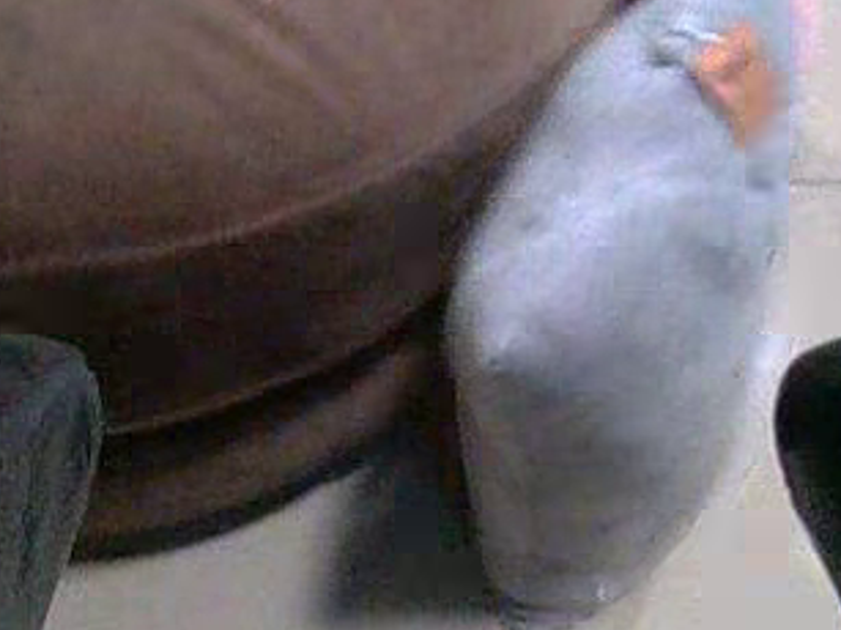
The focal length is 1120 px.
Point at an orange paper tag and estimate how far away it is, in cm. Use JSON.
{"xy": [730, 69], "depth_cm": 50.9}
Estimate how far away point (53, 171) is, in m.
0.480
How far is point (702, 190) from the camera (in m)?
0.495
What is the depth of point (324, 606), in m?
0.746
